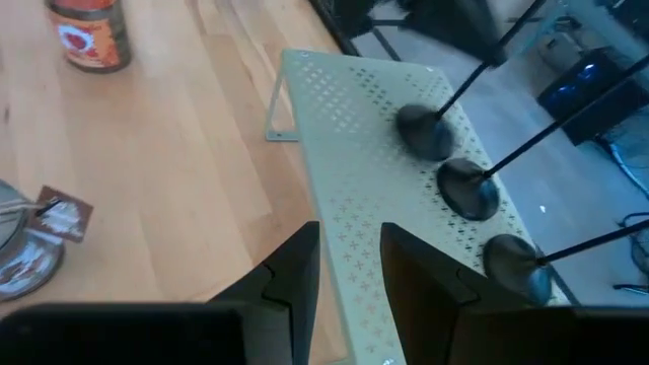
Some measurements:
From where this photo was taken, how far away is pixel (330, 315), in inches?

14.2 inches.

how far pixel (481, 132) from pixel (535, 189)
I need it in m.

0.458 metres.

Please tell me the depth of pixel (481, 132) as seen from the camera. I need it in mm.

2013 millimetres.

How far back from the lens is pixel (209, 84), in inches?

18.4 inches.

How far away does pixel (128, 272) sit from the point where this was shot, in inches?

12.5 inches.

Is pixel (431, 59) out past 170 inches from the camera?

No.

